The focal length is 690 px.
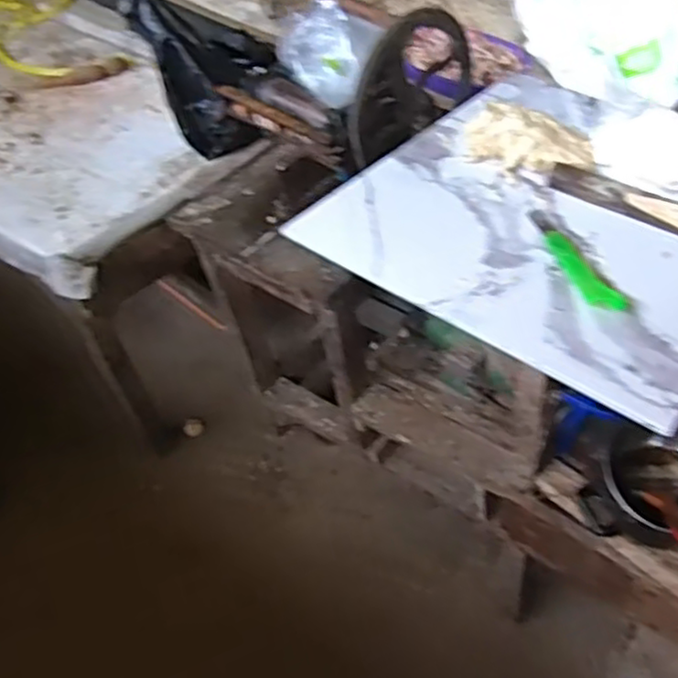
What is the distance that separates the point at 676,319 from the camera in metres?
0.650

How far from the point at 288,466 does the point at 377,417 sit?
15.80 inches

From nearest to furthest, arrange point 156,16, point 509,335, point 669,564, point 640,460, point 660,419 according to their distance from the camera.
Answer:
1. point 660,419
2. point 509,335
3. point 669,564
4. point 640,460
5. point 156,16

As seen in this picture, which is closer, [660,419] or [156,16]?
[660,419]

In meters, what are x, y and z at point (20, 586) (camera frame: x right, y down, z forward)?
(-0.530, 0.427, 1.427)

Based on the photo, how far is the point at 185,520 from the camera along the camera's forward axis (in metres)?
1.564

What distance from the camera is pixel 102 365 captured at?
144.5 cm

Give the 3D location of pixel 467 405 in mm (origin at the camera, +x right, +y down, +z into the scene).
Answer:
(236, 118, 1223)

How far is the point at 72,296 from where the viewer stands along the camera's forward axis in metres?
1.307

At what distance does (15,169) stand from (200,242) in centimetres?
41.9

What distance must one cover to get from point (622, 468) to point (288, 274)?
1.913ft

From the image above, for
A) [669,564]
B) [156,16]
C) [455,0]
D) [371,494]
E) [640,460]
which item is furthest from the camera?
[455,0]

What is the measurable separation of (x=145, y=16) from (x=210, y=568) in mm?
1046

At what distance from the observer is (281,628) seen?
143.7cm

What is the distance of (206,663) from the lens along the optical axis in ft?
4.627

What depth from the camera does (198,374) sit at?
6.466 ft

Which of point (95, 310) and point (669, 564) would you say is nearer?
point (669, 564)

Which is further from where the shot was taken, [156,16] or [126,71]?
[126,71]

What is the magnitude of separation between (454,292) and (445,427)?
0.514 metres

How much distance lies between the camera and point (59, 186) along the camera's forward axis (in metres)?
1.366

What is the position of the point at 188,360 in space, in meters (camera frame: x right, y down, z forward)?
(-0.380, 0.048, 2.046)

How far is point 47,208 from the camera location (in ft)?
4.344

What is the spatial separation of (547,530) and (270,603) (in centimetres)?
67.9
